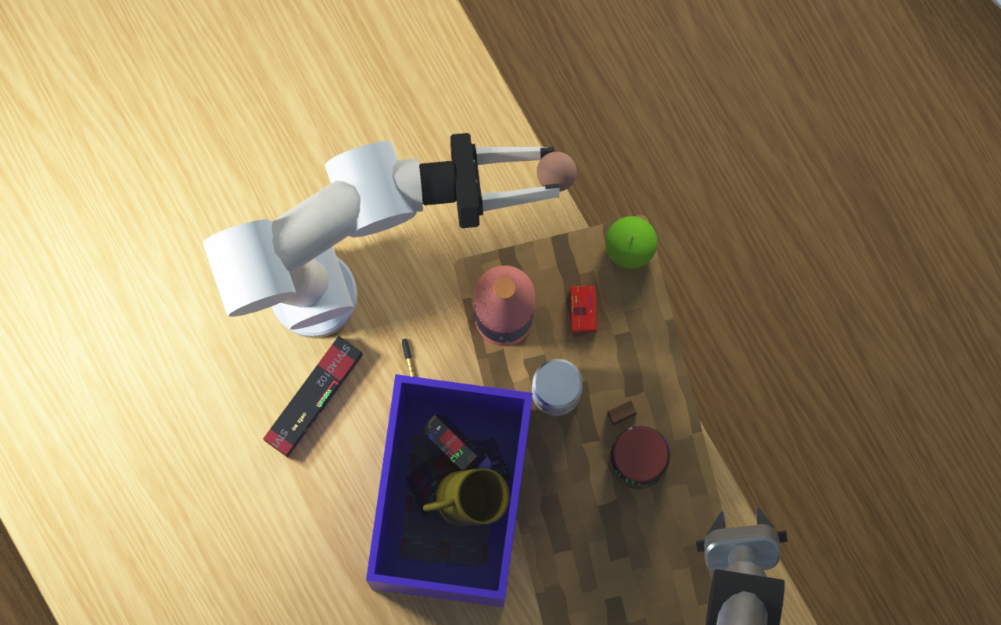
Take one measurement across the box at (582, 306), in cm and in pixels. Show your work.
Actual span ~ 6.8 cm
Endpoints: (582, 286), (584, 331)
Apparent span = sqrt((584 - 582)**2 + (331 - 286)**2) = 45 px
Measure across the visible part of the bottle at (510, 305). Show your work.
Actual span ~ 8.4 cm
Endpoints: (475, 305), (533, 305)
Apparent span = 533 - 475 = 58 px
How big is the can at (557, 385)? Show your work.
Actual span ~ 8.3 cm
Endpoints: (557, 358), (557, 415)
Apparent span = 415 - 358 = 57 px
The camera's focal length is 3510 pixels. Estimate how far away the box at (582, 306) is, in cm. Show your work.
Depth = focal length * actual span / apparent span = 3510 * 6.8 / 45 = 530.4 cm
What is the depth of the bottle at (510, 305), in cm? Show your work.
Depth = focal length * actual span / apparent span = 3510 * 8.4 / 58 = 508.3 cm
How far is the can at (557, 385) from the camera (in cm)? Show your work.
Depth = focal length * actual span / apparent span = 3510 * 8.3 / 57 = 511.1 cm
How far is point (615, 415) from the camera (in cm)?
524.8
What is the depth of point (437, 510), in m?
5.167
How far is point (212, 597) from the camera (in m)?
5.237
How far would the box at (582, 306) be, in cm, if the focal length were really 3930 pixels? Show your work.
Depth = focal length * actual span / apparent span = 3930 * 6.8 / 45 = 593.9 cm
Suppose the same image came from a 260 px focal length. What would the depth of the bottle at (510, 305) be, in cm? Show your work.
Depth = focal length * actual span / apparent span = 260 * 8.4 / 58 = 37.7 cm
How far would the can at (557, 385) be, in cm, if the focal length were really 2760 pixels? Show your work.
Depth = focal length * actual span / apparent span = 2760 * 8.3 / 57 = 401.9 cm
